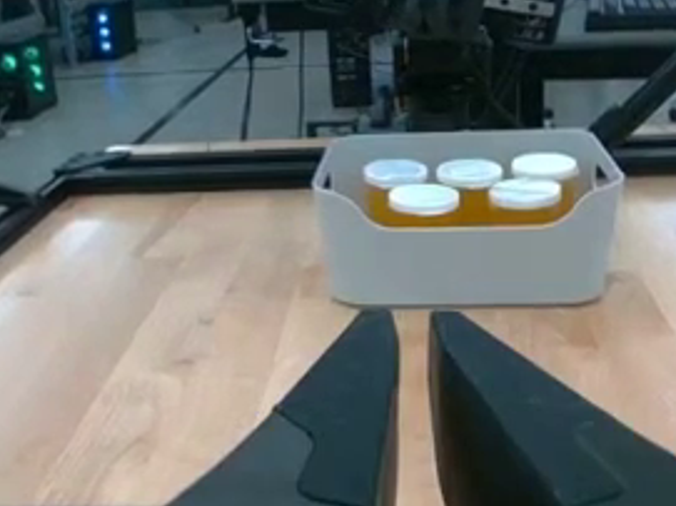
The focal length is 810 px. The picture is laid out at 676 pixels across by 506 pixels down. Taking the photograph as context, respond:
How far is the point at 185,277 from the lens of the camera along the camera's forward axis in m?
0.591

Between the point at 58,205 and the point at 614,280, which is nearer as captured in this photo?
the point at 614,280

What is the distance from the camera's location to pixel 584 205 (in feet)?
1.571

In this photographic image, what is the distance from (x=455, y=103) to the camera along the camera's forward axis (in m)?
0.735

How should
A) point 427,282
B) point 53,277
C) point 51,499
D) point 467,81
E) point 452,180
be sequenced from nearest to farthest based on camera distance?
point 51,499 < point 427,282 < point 452,180 < point 53,277 < point 467,81

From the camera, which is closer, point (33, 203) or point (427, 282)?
point (427, 282)

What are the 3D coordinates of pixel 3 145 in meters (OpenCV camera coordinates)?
(-1.783, -0.574, 4.273)

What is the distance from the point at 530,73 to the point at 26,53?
4.386 m

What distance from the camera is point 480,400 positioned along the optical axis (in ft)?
0.261

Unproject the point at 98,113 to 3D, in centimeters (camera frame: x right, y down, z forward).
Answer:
(-145.2, -85.0, 485.7)

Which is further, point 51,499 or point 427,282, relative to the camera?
point 427,282

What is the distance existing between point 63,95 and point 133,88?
1.508 feet

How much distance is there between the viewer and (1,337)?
0.521 metres

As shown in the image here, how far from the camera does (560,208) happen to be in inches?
20.68

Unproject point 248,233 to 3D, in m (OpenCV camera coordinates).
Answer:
(-0.074, -0.017, 0.664)

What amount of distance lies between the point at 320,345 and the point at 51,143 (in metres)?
4.125

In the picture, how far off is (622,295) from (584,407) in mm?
474

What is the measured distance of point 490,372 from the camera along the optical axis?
3.35 inches

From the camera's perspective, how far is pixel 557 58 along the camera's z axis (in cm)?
107.5

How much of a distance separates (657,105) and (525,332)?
13.32 inches

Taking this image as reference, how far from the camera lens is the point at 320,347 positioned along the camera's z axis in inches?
19.12

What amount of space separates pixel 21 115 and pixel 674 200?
4806 mm

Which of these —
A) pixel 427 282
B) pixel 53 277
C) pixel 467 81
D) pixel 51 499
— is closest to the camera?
pixel 51 499
